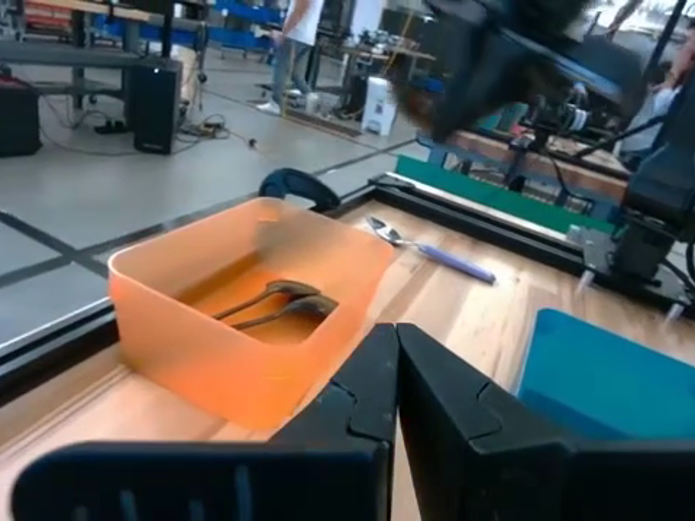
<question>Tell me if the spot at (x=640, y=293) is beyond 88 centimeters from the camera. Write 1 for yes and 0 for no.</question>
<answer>0</answer>
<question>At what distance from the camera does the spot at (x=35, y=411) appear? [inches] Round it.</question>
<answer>10 inches</answer>
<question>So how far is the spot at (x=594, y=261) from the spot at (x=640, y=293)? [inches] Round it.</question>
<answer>3 inches</answer>
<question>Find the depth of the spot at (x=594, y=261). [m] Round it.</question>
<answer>0.61 meters</answer>
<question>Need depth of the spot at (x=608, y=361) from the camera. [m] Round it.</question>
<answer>0.33 meters</answer>
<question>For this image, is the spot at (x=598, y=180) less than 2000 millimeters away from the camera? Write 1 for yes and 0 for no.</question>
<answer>1</answer>
